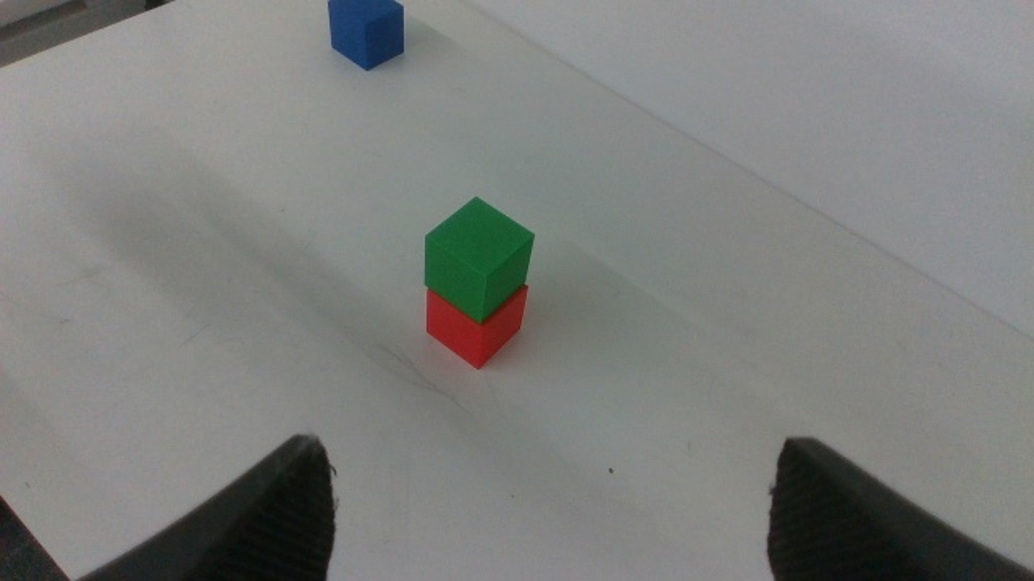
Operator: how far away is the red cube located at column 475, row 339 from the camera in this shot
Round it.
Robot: 51 centimeters
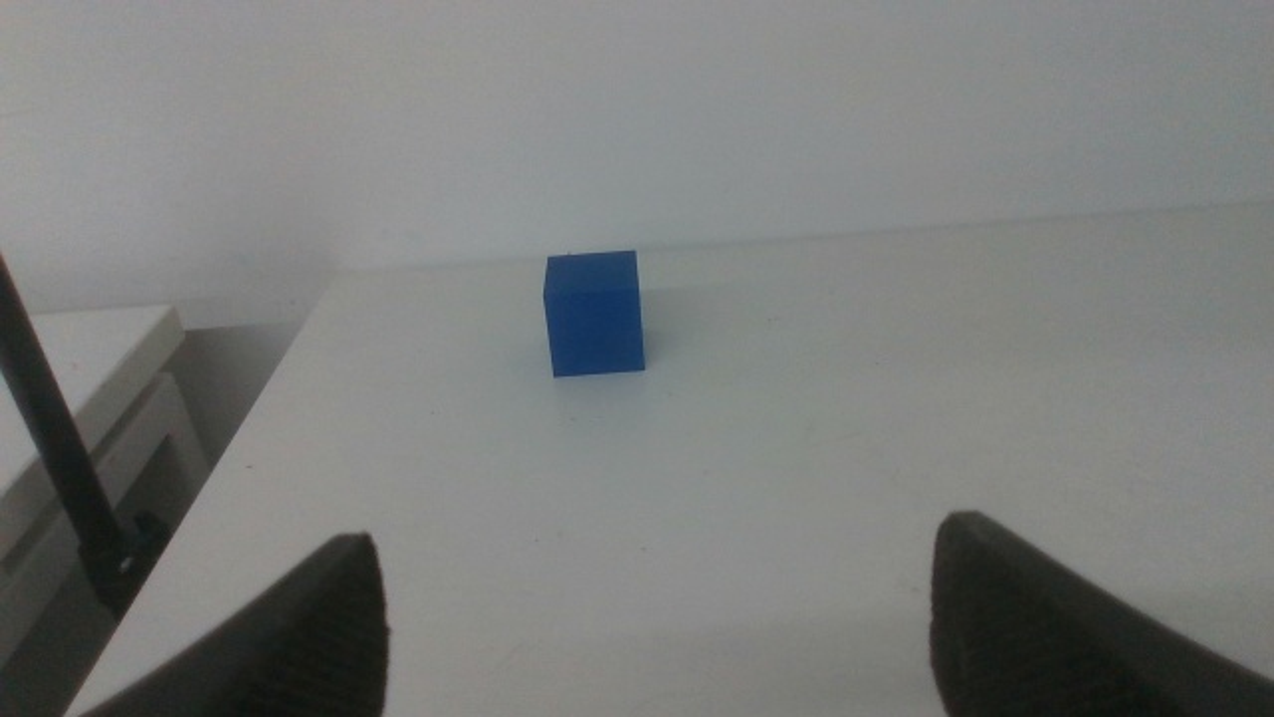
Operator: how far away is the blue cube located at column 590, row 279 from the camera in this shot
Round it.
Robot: 48 centimeters
